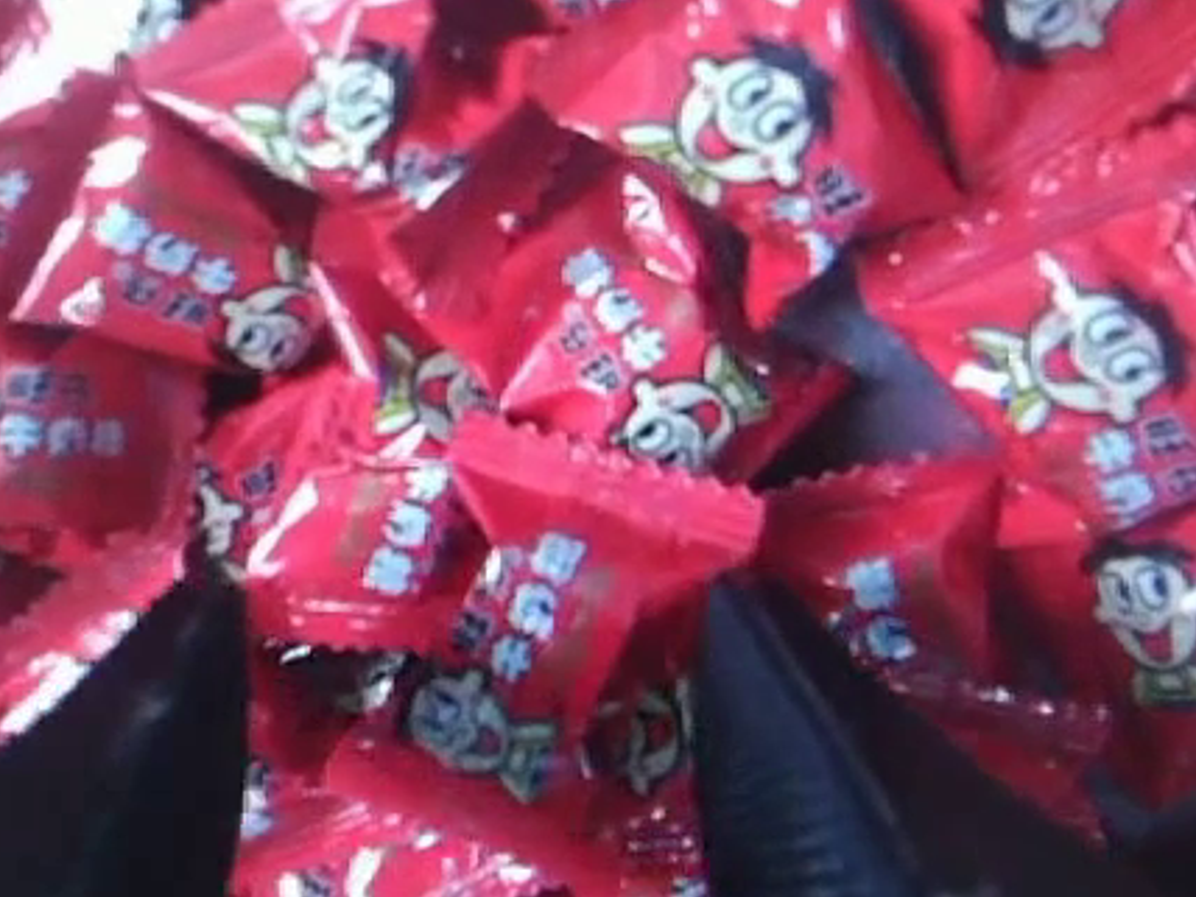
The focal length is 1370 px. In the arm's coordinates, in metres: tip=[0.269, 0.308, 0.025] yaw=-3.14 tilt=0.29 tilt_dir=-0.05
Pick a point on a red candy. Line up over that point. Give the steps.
Red candy: at (744, 79)
Going straight down, the gripper lands at: (487, 650)
Offset right in the picture ~ 0.017 m
Offset up in the picture ~ 0.050 m
Picture right, in the arm's axes = (cos(yaw), sin(yaw)) = (cos(-3.14), sin(-3.14)) = (-1.000, -0.002)
Picture up, in the arm's axes = (-sin(yaw), cos(yaw)) = (0.002, -1.000)
Move = offset right * picture right + offset up * picture up = 0.017 * (-1.000, -0.002) + 0.050 * (0.002, -1.000) = (-0.017, -0.050) m
Goal = tip + move = (0.269, 0.308) + (-0.017, -0.050) = (0.252, 0.258) m
Length of the move = sqrt((-0.017)**2 + (-0.050)**2) = 0.053 m
Lined up before the move (within 0.02 m)? 0.053 >= 0.02, so no
